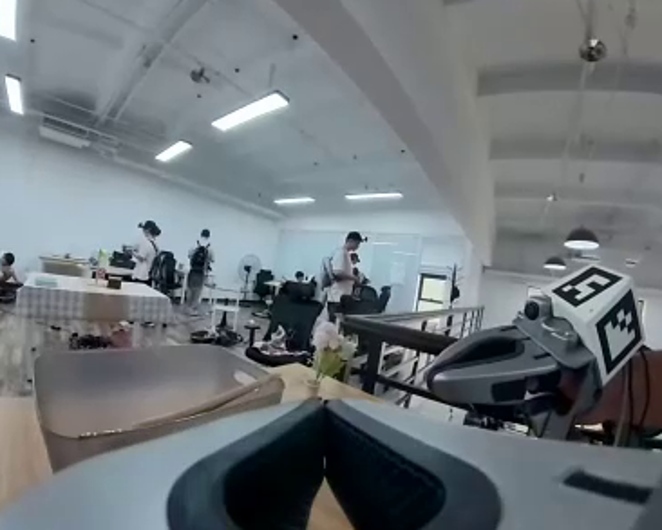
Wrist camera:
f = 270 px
Prompt: Quick one: depth of the point at [284, 189]? In metres, please. Round it.
Response: 6.4 m

Prompt: Depth of the point at [292, 66] from the viewer? In metres, please. Round it.
Response: 2.9 m

Prompt: Depth-wise, which is further back, the point at [104, 319] or the point at [521, 84]?
Response: the point at [521, 84]

Prompt: Tell me the distance from the viewpoint to the point at [302, 362]. In metres, please. Round it.
Response: 2.2 m

Prompt: What's the distance to the point at [93, 400] from the camera position? In metres, please. Round it.
Response: 0.4 m

Prompt: please estimate depth for the point at [463, 58]
In metres, please. Round it.
Response: 2.3 m

